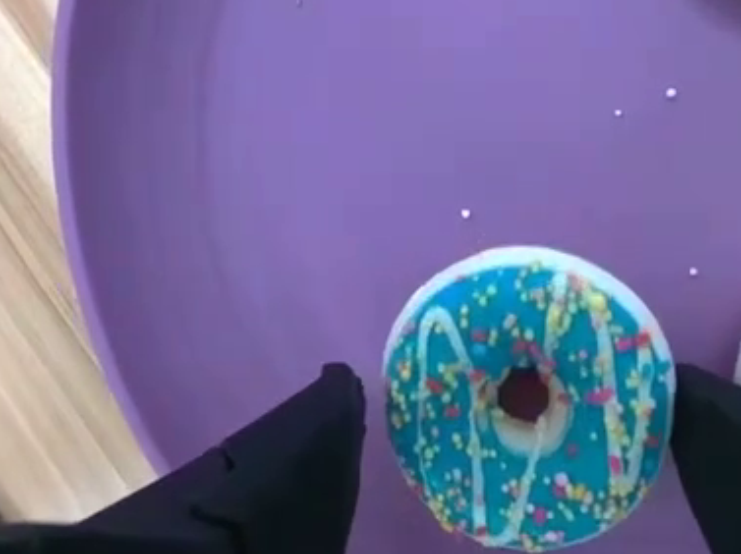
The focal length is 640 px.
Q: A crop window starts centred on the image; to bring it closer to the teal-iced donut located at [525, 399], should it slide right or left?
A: Right
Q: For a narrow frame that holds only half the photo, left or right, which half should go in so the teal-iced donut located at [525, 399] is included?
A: Right
